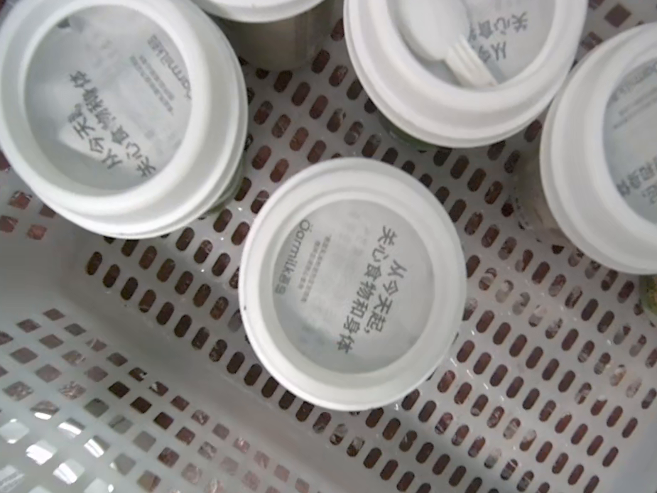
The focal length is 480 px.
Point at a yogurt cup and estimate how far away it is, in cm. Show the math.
Location: (354, 263)
Edges: (241, 284), (464, 284)
Size in pixels = 464 - 241 = 223 px
True size: about 6.7 cm
Depth = focal length * true size / size in pixels = 480 * 6.7 / 223 = 14.4 cm
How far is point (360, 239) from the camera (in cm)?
14.7
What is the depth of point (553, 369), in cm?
23.0
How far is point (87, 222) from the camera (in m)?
0.145
